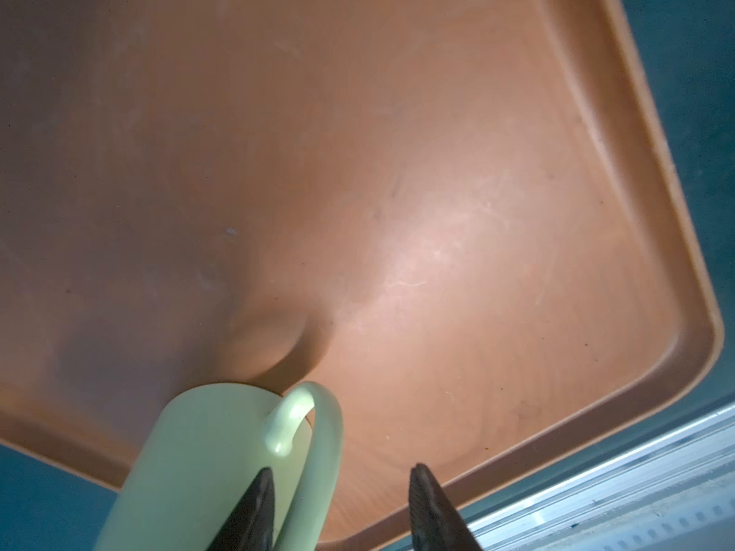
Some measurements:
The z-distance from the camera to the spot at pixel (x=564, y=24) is 94 mm.
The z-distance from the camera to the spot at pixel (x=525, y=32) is 94 mm.
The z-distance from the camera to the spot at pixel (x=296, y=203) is 107 mm.
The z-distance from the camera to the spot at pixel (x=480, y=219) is 116 mm.
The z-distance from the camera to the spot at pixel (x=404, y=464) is 180 mm.
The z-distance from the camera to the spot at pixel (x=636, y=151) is 109 mm.
